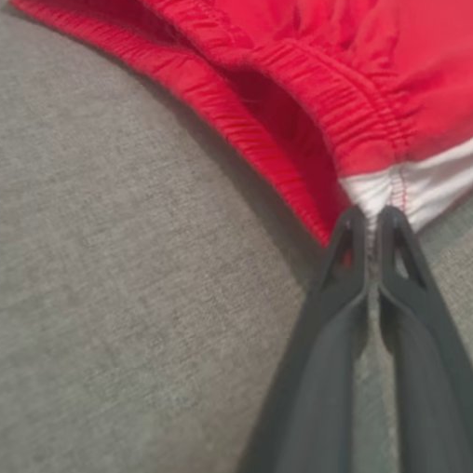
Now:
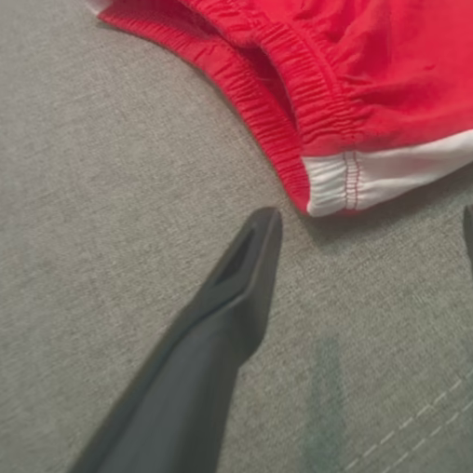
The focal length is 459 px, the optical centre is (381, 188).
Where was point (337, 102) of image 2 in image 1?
moved
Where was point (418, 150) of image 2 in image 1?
moved
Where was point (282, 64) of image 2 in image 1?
moved
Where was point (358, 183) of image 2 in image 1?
moved
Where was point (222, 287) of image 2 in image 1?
on the gripper
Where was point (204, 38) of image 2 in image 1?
moved
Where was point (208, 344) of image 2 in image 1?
on the gripper
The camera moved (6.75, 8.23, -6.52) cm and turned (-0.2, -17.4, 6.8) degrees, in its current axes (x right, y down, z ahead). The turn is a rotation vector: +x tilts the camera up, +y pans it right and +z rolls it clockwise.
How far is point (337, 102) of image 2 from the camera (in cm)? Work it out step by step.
Same point in image 1: it moved, so can't triangulate
Estimated depth: about 13.3 cm
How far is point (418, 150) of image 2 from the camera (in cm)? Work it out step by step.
Same point in image 1: it moved, so can't triangulate
Estimated depth: about 14.1 cm
